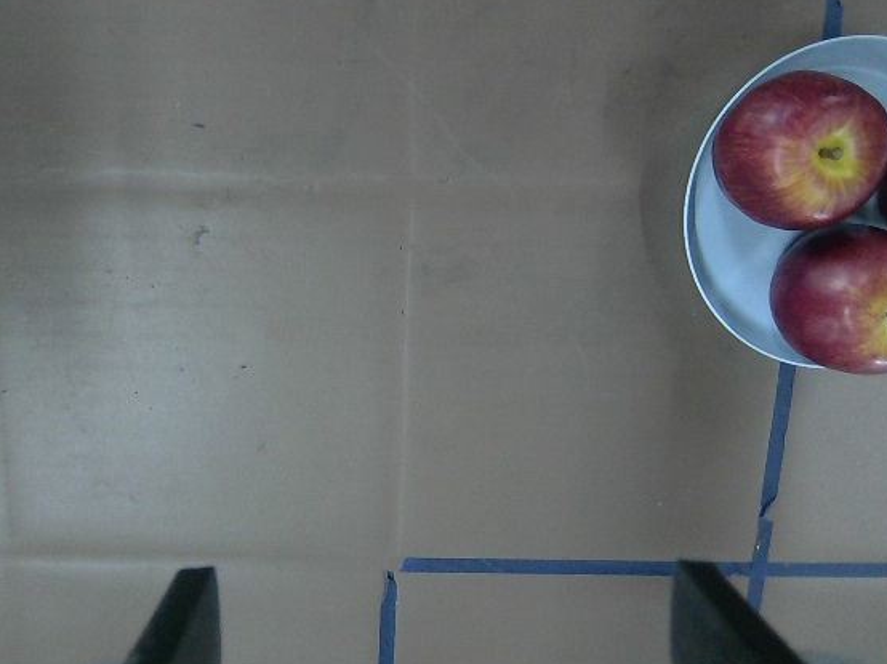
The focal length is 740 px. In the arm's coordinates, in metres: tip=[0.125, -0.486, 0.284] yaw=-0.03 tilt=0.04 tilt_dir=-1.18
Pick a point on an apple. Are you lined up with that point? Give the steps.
Apple: at (804, 144)
Where the gripper would land: (402, 347)
Offset right in the image ≈ 0.190 m
Offset up in the image ≈ 0.108 m
Image right, in the arm's axes = (cos(yaw), sin(yaw)) = (cos(-0.03), sin(-0.03)) = (1.000, -0.030)
Image up, in the arm's axes = (-sin(yaw), cos(yaw)) = (0.030, 1.000)
Move = offset right × image right + offset up × image up = 0.190 × (1.000, -0.030) + 0.108 × (0.030, 1.000) = (0.193, 0.102) m
Target = tip + move = (0.125, -0.486) + (0.193, 0.102) = (0.318, -0.384) m
Length of the move = √(0.193² + 0.102²) = 0.218 m
Lined up (within 0.02 m)? 0.218 ≥ 0.02, so no
